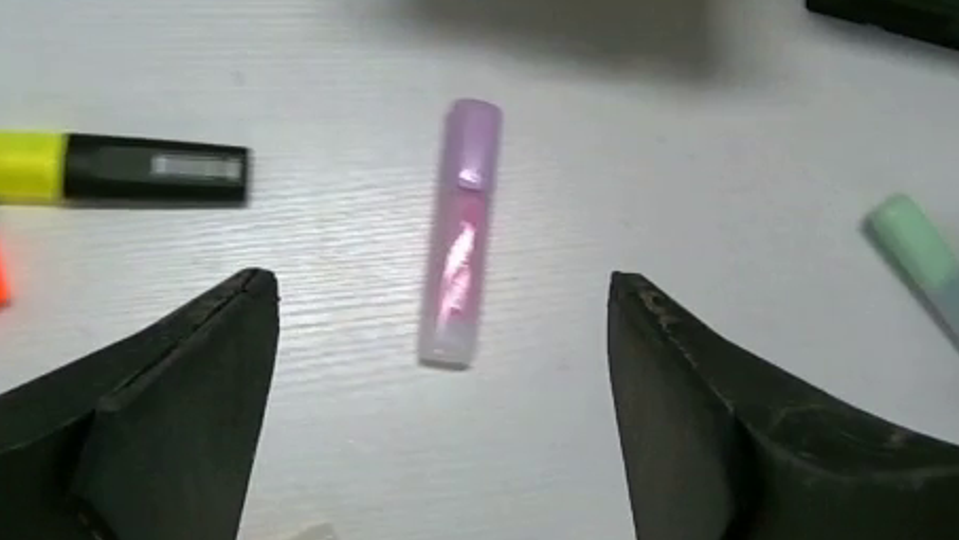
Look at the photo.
### Does the photo show a lilac marker? Return a boolean.
True

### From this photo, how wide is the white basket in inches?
No white basket visible.

